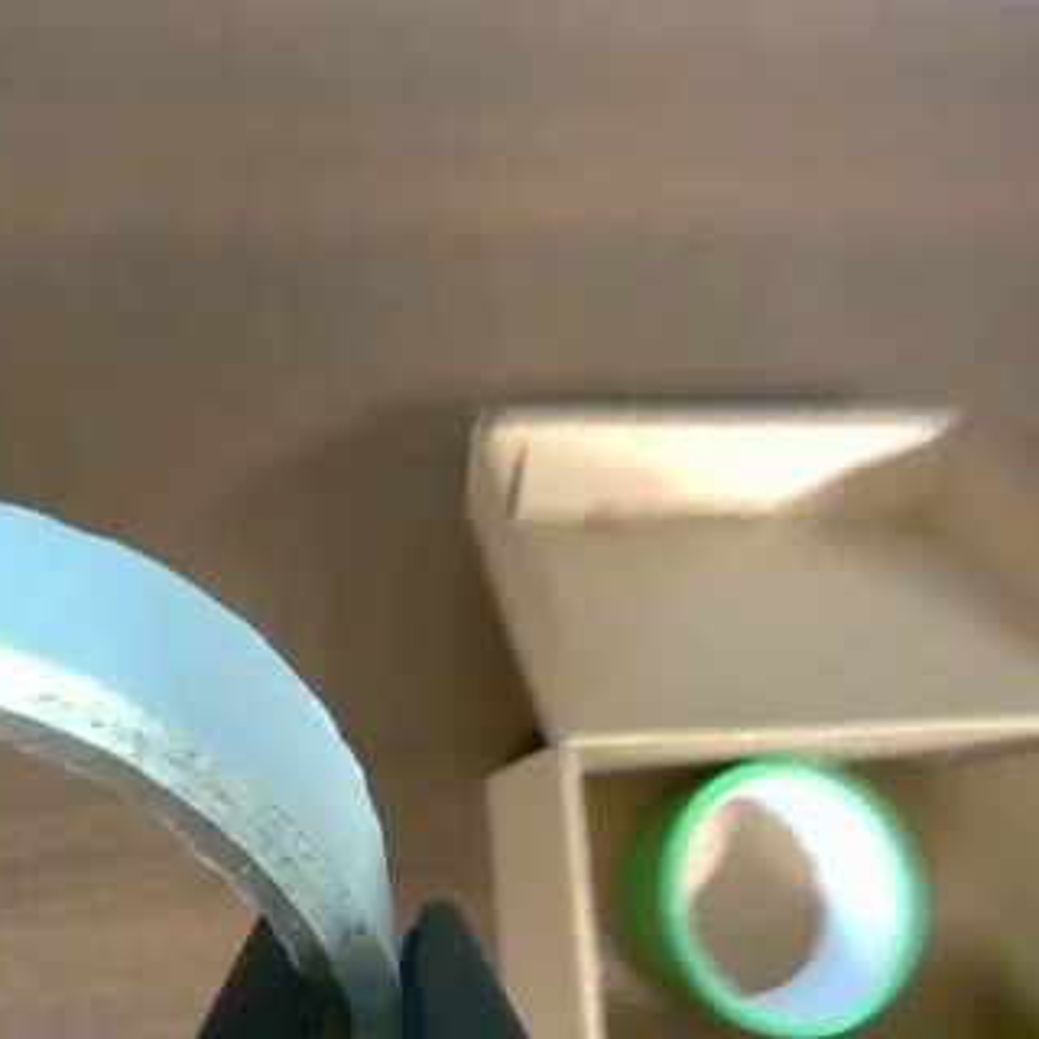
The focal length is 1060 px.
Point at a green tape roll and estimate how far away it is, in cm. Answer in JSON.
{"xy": [849, 832], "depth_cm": 37.1}
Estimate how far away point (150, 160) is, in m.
0.47
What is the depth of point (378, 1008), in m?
0.08
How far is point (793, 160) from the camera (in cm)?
50.2
